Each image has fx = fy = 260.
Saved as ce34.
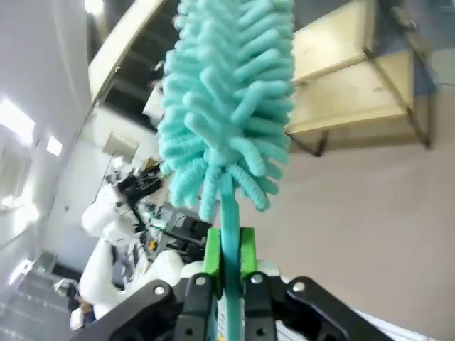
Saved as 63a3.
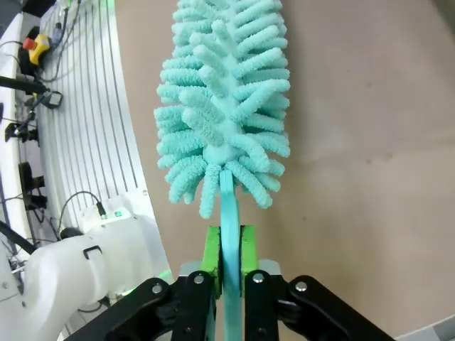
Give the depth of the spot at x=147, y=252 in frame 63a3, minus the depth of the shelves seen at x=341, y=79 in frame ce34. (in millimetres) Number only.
-183
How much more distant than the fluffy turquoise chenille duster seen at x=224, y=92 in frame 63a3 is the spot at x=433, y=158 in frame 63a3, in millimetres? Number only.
95
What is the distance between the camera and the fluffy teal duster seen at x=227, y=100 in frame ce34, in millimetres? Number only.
117
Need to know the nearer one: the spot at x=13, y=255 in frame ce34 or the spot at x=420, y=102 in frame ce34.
spot at x=420, y=102 in frame ce34
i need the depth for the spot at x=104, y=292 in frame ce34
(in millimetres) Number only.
849
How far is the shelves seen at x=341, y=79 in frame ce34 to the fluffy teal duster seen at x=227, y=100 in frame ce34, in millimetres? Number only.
660
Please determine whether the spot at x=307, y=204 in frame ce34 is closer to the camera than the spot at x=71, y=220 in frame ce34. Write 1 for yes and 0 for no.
1
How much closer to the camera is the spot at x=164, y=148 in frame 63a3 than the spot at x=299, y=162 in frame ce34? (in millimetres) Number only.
801
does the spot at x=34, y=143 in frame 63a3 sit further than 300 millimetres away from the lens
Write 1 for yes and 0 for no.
1
